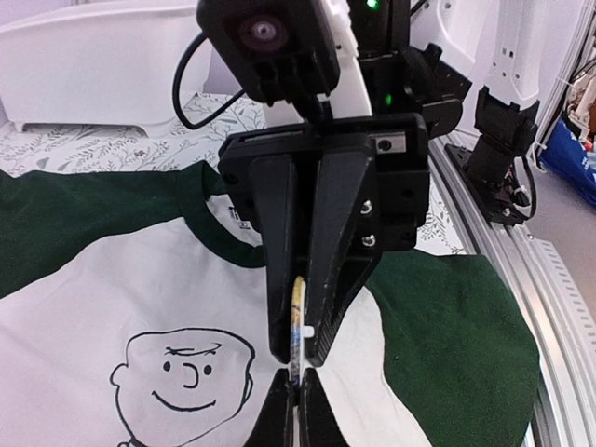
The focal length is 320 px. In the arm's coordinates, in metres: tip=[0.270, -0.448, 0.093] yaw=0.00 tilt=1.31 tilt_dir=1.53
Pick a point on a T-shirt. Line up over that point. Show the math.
T-shirt: at (135, 342)
Going straight down, the gripper lands at: (296, 383)
Gap right in the picture ≈ -0.091 m
Gap up in the picture ≈ 0.047 m
Picture right, in the arm's axes = (cos(yaw), sin(yaw)) = (cos(0.00), sin(0.00)) = (1.000, 0.000)
Picture up, in the arm's axes = (-sin(yaw), cos(yaw)) = (0.000, 1.000)
Move = gap right × picture right + gap up × picture up = -0.091 × (1.000, 0.000) + 0.047 × (0.000, 1.000) = (-0.091, 0.047) m
Goal = tip + move = (0.270, -0.448) + (-0.091, 0.047) = (0.179, -0.401) m
Distance to move = √((-0.091)² + 0.047²) = 0.102 m
Already lined up (within 0.02 m)? 0.102 ≥ 0.02, so no
